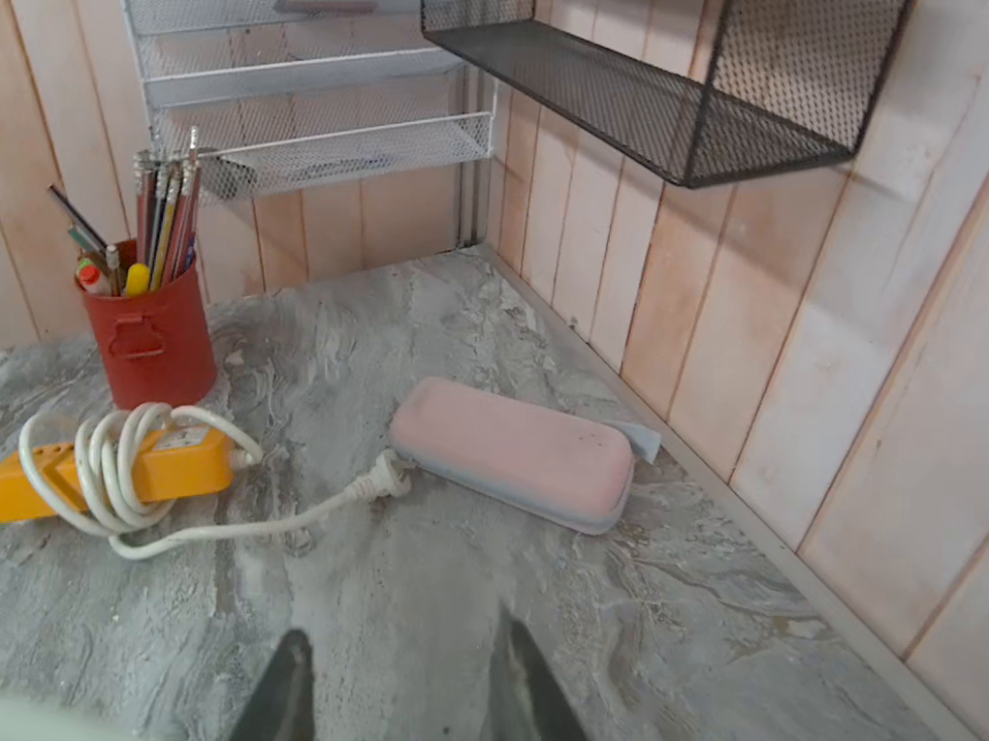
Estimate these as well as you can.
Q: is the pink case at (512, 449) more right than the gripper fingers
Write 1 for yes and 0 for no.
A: 1
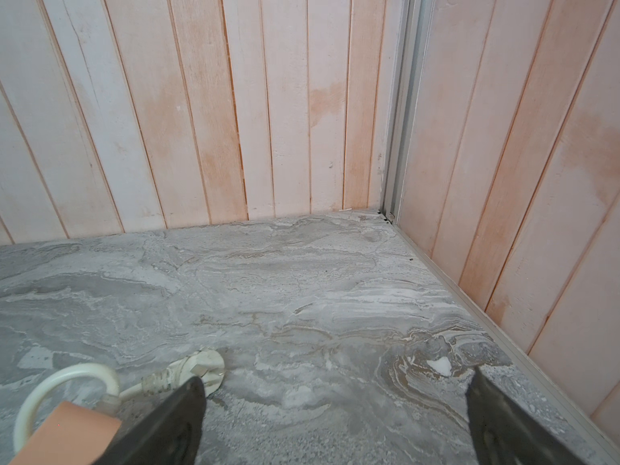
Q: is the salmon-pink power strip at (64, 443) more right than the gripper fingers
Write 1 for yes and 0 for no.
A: 0
